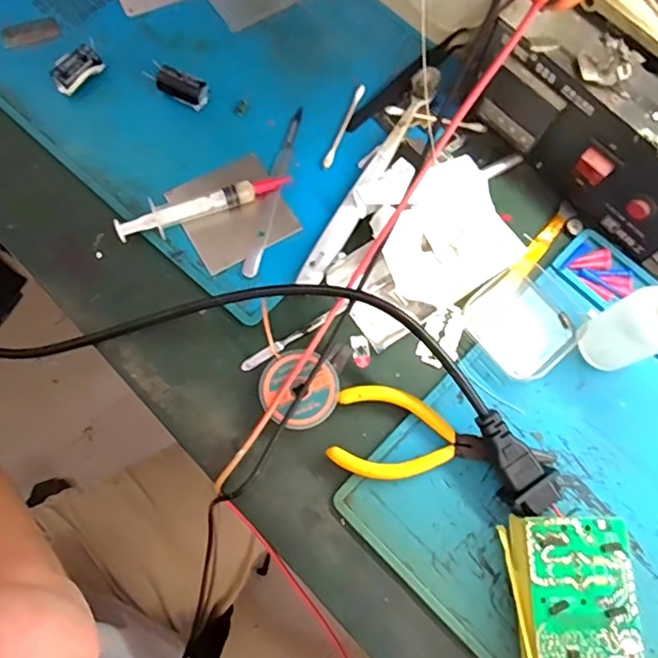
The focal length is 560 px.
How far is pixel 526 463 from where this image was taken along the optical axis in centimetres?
30.9

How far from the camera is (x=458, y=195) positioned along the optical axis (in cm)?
37.3

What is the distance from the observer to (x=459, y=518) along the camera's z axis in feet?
1.056

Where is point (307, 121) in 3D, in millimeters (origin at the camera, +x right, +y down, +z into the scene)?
(-15, -145, 391)

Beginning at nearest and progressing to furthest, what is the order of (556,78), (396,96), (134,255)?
(556,78) < (134,255) < (396,96)

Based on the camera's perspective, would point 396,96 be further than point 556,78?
Yes

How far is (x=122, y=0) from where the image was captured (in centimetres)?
41.0

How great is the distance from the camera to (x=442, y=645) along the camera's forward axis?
29.9 cm

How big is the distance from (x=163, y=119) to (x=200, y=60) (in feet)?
0.177

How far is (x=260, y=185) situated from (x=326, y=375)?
0.437ft

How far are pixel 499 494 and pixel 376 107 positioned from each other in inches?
10.59

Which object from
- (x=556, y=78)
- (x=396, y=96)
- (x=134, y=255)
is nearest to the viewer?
(x=556, y=78)

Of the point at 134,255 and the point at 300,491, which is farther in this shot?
the point at 134,255

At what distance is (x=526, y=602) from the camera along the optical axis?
0.961 feet

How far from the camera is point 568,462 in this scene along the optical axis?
0.333m

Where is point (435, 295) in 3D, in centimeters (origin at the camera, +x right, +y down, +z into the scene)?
(6.8, -2.2, 36.0)

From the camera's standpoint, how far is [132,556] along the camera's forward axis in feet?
1.696

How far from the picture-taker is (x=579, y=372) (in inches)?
13.79

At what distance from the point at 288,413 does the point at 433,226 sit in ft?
0.497

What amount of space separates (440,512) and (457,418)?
0.056 meters

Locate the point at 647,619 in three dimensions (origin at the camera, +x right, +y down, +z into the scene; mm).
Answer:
(177, 162, 312)

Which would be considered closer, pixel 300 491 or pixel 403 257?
pixel 300 491

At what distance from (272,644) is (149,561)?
0.577 m
